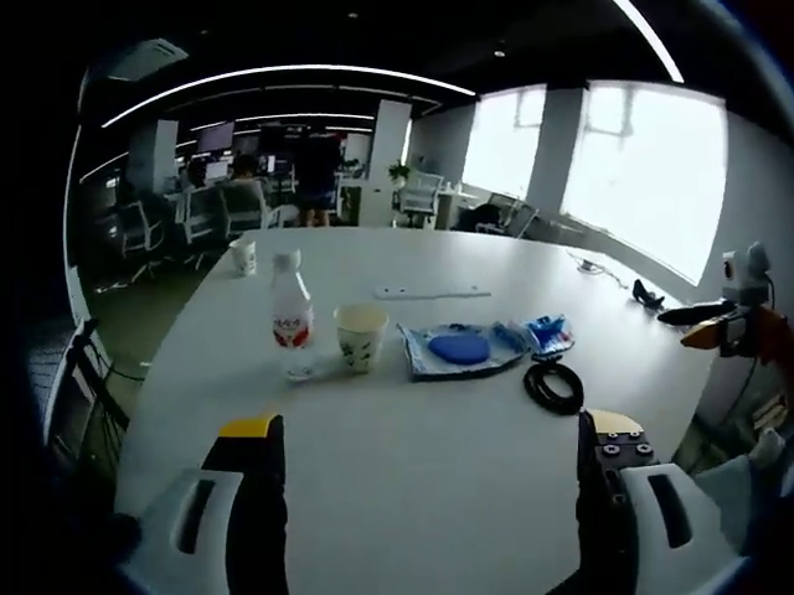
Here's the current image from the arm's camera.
What translation vector, in centimeters, points from the camera to the blue disc? Axes: x forward, y right, z up. Answer: 42.0, 7.2, -7.2
camera frame is x forward, y right, z up. where is the paper cup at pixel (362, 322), in centimeters? Answer: 36.7, -8.5, -2.4
